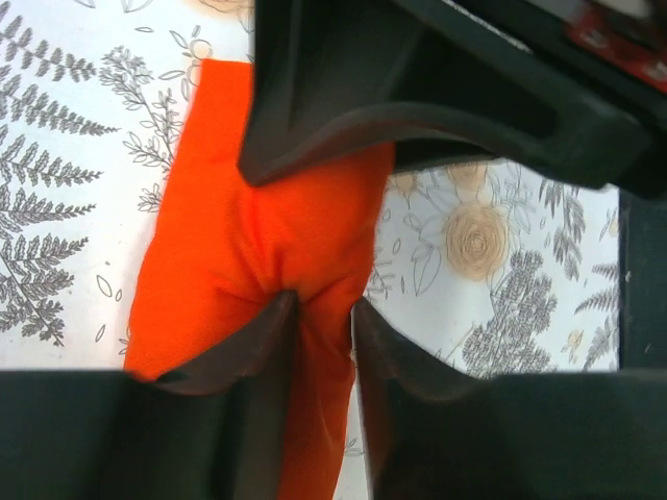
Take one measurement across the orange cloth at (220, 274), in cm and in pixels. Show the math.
True size: about 7.4 cm
Edge pixels: (144, 261), (358, 298)
Size in pixels = sqrt((358 - 144)^2 + (298 - 261)^2) = 217 px
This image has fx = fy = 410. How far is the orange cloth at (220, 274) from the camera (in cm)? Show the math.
Distance = focal length * true size / size in pixels = 410 * 7.4 / 217 = 14.0 cm
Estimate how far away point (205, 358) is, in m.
0.09
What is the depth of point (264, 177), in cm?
12.5
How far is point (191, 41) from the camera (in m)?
0.16
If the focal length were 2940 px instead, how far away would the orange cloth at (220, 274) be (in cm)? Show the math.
Distance = focal length * true size / size in pixels = 2940 * 7.4 / 217 = 100.3 cm
